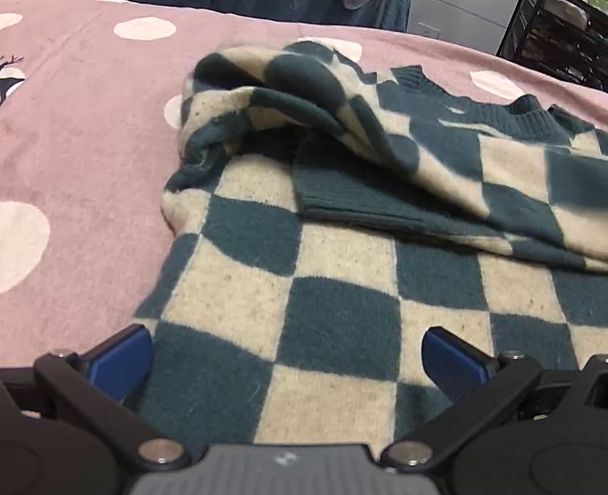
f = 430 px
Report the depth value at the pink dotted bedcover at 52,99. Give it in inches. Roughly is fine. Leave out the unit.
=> 10
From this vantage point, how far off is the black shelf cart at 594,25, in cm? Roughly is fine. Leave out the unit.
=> 74
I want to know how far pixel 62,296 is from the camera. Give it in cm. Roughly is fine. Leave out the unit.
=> 17
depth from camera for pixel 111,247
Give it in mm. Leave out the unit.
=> 192
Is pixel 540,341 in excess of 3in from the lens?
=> Yes.
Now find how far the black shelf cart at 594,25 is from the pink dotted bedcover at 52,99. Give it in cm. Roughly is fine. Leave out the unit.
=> 111
